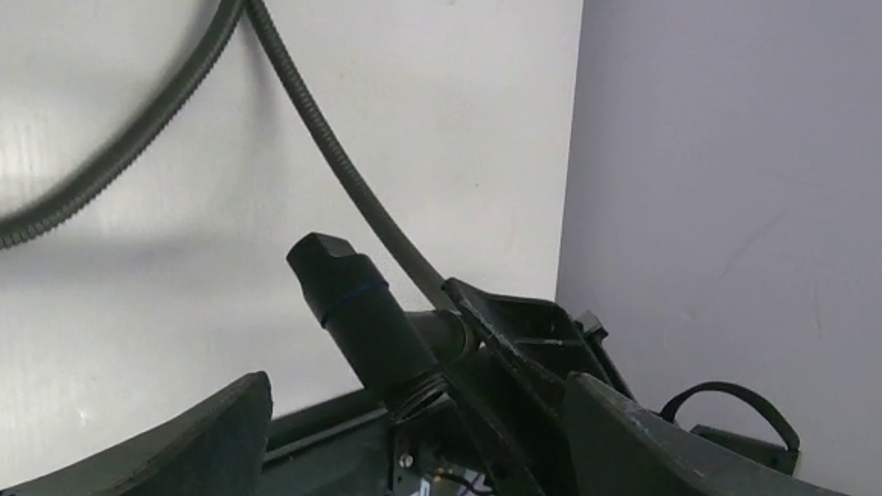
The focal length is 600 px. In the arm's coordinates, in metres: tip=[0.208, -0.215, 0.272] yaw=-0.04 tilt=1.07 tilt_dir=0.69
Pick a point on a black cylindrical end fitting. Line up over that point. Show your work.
Black cylindrical end fitting: at (351, 300)
Spot straight below the gripper: (7, 270)
Error right in the picture ≈ 0.015 m
Error up in the picture ≈ 0.014 m, after correcting for the viewing angle (in raw pixels, the point is below the landing spot)
Picture right, in the arm's axes = (cos(yaw), sin(yaw)) = (cos(-0.04), sin(-0.04)) = (0.999, -0.040)
Picture up, in the arm's axes = (-sin(yaw), cos(yaw)) = (0.040, 0.999)
Move = error right * picture right + error up * picture up = 0.015 * (0.999, -0.040) + 0.014 * (0.040, 0.999) = (0.016, 0.013) m
Goal = tip + move = (0.208, -0.215) + (0.016, 0.013) = (0.224, -0.202) m
Length of the move = sqrt(0.016^2 + 0.013^2) = 0.021 m
Lined up before the move (within 0.02 m)? 0.021 >= 0.02, so no
